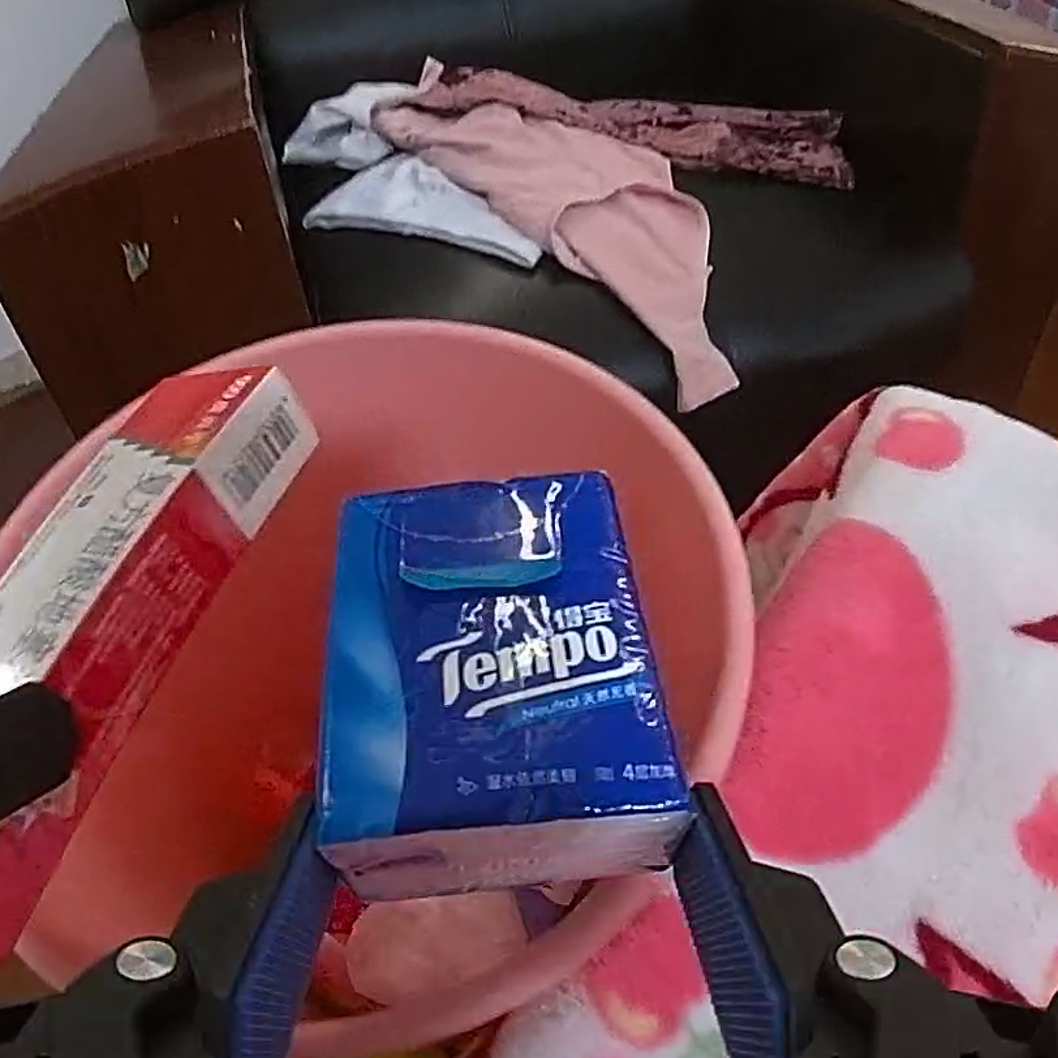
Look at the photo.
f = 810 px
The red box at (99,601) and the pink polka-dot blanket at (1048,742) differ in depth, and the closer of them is the red box.
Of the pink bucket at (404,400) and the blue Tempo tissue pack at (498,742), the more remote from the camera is the pink bucket.
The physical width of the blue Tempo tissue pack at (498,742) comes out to 51 mm.
